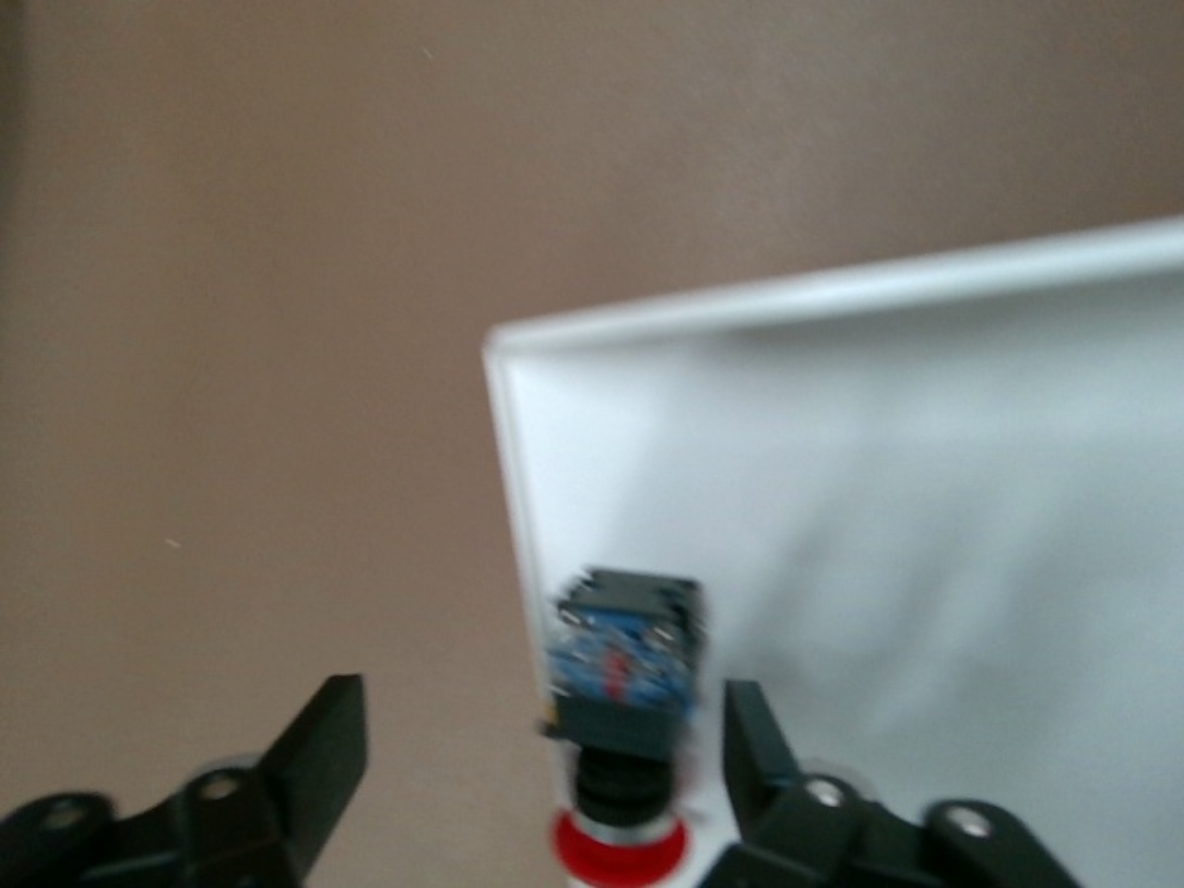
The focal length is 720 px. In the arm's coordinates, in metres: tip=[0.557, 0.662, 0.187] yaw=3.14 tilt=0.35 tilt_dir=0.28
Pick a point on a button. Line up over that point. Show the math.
Button: at (626, 678)
Spot straight below the gripper: (583, 659)
Error right in the picture ≈ 0.011 m
Error up in the picture ≈ -0.003 m
Picture right, in the arm's axes = (cos(yaw), sin(yaw)) = (cos(3.14), sin(3.14)) = (-1.000, 0.002)
Picture up, in the arm's axes = (-sin(yaw), cos(yaw)) = (-0.002, -1.000)
Move = error right * picture right + error up * picture up = 0.011 * (-1.000, 0.002) + (-0.003) * (-0.002, -1.000) = (-0.011, 0.003) m
Target = tip + move = (0.557, 0.662) + (-0.011, 0.003) = (0.546, 0.665) m
Distance to move = sqrt((-0.011)^2 + 0.003^2) = 0.011 m
Lined up already (within 0.02 m)? 0.011 < 0.02, so yes
